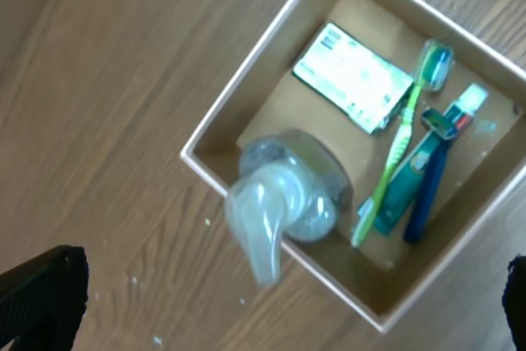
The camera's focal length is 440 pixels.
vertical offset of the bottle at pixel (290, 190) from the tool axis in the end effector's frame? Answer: down by 3 in
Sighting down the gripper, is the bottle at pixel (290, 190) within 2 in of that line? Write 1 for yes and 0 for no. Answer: 0
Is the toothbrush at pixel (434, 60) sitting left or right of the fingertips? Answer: right
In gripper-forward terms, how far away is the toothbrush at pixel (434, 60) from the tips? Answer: approximately 10 in
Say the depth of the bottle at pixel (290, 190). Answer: approximately 11 in
